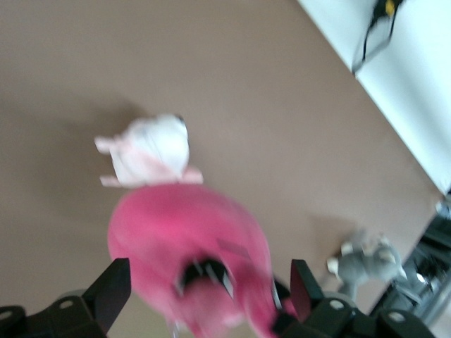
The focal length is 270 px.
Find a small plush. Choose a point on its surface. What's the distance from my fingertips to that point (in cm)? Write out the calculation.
Where the fingertips would meet: pixel (210, 275), depth ≈ 16.4 cm
Small plush: pixel (362, 262), depth ≈ 83.0 cm
Ahead = object depth − fingertip depth = 83.0 − 16.4 = 66.6 cm
Right of the fingertips ≈ 42.3 cm
Down from the fingertips ≈ 21.4 cm
Total distance = √(ahead² + right² + down²) = √(66.6² + 42.3² + 21.4²) = 81.7 cm
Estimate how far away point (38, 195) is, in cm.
48.2
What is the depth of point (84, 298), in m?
0.113
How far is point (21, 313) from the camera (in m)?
0.099
